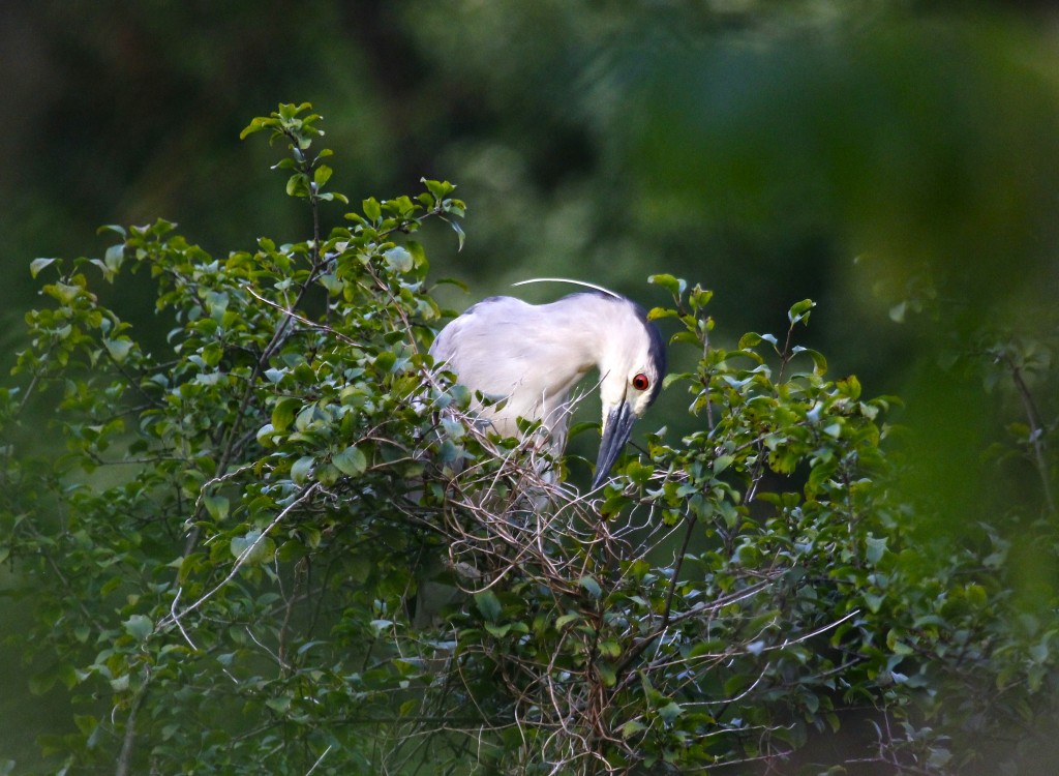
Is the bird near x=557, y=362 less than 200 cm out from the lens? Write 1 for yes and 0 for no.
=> 1
